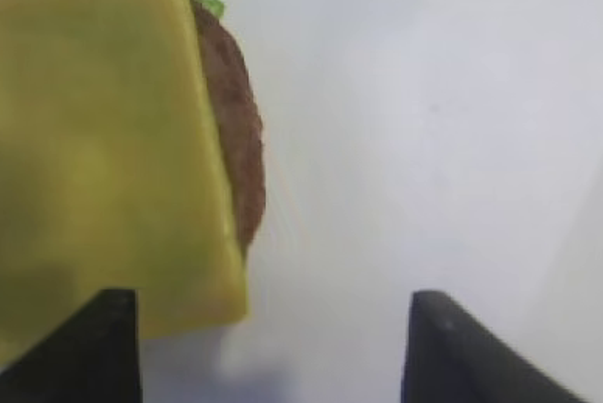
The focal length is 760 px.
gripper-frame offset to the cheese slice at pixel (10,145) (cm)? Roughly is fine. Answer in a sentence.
The hand-frame displacement from the fingertips to the cheese slice at pixel (10,145) is 6 cm left, 2 cm up and 6 cm forward.
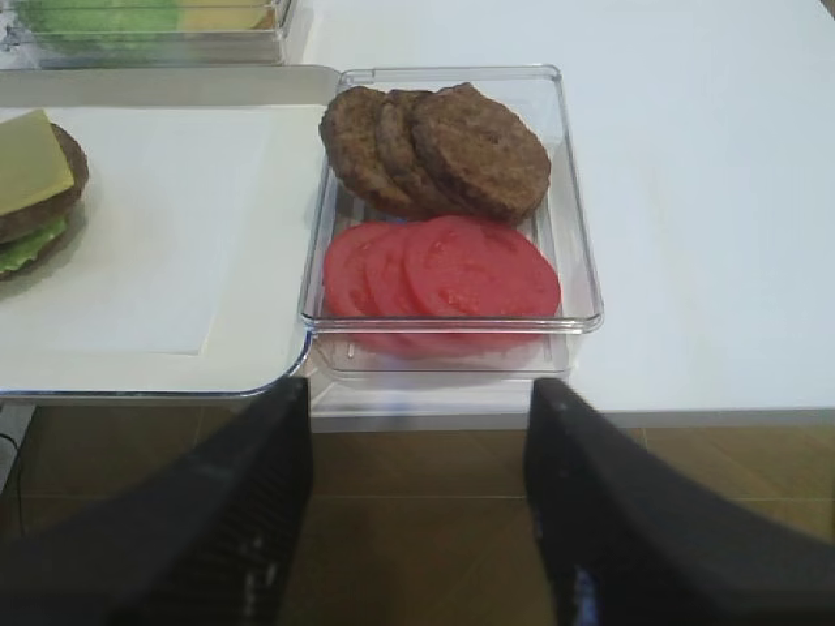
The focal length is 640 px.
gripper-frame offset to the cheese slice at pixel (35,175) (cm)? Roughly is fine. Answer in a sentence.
The hand-frame displacement from the fingertips to the cheese slice at pixel (35,175) is 20 cm left, 1 cm up and 24 cm forward.
